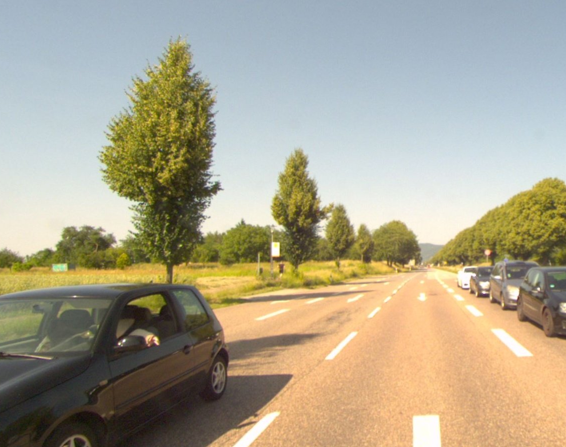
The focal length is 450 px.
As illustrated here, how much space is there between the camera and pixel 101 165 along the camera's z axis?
21.0m

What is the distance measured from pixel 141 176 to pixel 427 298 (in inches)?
503

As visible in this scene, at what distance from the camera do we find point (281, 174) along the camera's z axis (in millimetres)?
40477

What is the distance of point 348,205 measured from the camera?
60885mm

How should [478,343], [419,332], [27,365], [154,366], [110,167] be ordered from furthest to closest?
[110,167]
[419,332]
[478,343]
[27,365]
[154,366]

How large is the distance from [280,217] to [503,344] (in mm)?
31043

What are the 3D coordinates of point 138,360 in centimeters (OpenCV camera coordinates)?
(-119, 122, 445)

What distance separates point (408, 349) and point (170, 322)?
5.01m

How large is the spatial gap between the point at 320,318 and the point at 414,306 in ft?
14.8

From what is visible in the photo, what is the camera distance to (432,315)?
13.6 meters

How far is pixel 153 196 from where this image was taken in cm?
2014

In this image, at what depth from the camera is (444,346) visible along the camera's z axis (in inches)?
331

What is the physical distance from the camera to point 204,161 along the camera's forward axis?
68.6 feet

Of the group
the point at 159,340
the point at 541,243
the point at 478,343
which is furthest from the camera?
the point at 541,243

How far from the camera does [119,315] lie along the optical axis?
14.4 ft

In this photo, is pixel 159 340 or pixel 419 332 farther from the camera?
pixel 419 332

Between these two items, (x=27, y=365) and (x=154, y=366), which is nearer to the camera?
(x=154, y=366)

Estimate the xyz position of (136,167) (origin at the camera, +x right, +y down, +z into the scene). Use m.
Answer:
(-5.09, -2.03, 19.95)

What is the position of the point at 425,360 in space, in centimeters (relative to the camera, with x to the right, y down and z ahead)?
(240, 231, 725)

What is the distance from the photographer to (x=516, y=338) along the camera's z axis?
28.5 ft

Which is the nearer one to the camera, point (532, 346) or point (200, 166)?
point (532, 346)

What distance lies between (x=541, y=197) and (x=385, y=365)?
244ft

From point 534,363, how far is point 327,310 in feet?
35.1
